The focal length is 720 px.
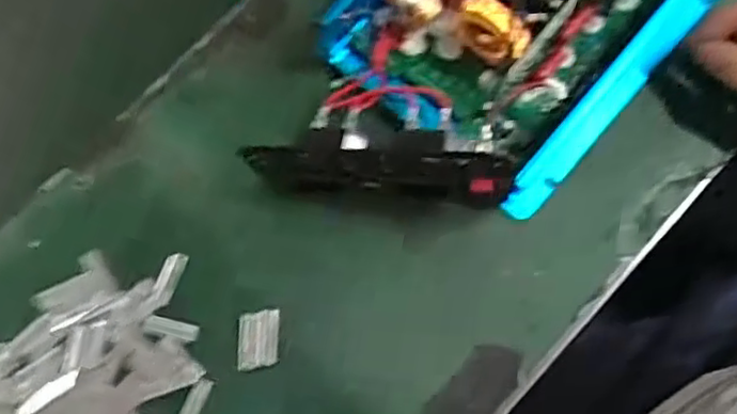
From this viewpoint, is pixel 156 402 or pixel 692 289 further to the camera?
pixel 692 289

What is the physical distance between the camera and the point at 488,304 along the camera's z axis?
15.92 inches

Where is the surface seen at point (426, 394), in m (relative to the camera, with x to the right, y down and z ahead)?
(0.032, 0.104, 0.402)

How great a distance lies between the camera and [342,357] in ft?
1.327

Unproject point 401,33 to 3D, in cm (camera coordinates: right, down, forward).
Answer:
(1.9, -9.9, 41.3)

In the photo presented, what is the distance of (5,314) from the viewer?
0.409 m

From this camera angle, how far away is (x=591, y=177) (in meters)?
0.420

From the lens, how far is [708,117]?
15.98 inches

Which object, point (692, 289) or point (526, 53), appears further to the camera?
point (692, 289)

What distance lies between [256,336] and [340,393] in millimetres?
56

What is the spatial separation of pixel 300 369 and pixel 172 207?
11.8cm

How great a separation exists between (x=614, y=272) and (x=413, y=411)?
0.453 ft

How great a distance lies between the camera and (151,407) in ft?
1.305

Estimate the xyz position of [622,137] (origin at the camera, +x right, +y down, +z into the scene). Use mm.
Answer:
(148, -41, 422)

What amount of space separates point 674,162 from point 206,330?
11.20 inches

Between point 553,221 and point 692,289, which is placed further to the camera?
point 692,289

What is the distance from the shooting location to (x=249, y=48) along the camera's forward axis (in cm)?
43.8

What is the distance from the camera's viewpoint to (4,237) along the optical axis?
0.422 m

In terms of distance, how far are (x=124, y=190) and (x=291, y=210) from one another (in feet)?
0.316

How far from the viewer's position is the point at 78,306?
0.407 metres

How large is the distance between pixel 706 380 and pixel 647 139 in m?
0.189
